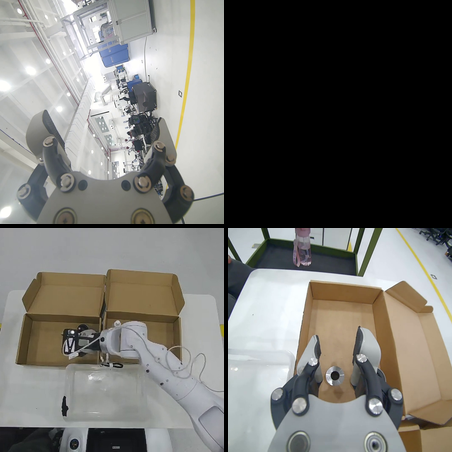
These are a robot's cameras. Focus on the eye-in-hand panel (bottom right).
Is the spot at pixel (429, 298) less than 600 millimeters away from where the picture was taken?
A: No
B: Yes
A
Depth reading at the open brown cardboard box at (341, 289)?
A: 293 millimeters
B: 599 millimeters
A
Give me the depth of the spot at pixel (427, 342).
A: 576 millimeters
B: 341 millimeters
B
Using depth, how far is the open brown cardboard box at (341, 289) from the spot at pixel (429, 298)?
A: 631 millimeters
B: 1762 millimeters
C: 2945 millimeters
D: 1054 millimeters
B
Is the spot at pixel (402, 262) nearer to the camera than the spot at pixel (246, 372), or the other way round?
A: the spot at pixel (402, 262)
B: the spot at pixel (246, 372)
B
